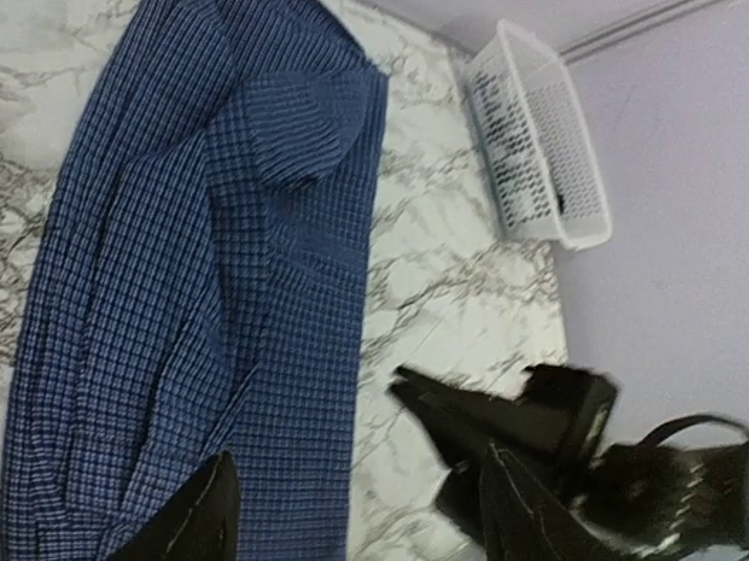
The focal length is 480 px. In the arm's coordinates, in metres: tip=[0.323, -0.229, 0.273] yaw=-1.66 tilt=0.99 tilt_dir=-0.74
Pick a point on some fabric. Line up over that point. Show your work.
Fabric: at (194, 313)
Going straight down, the gripper lands at: (100, 399)
Error right in the image ≈ 0.063 m
Error up in the image ≈ 0.066 m
Image right, in the arm's axes = (cos(yaw), sin(yaw)) = (cos(-1.66), sin(-1.66)) = (-0.089, -0.996)
Image up, in the arm's axes = (-sin(yaw), cos(yaw)) = (0.996, -0.089)
Move = error right × image right + error up × image up = 0.063 × (-0.089, -0.996) + 0.066 × (0.996, -0.089) = (0.060, -0.069) m
Goal = tip + move = (0.323, -0.229) + (0.060, -0.069) = (0.383, -0.298) m
Length of the move = √(0.060² + (-0.069)²) = 0.091 m
Lined up to begin with (within 0.02 m)? 0.091 ≥ 0.02, so no
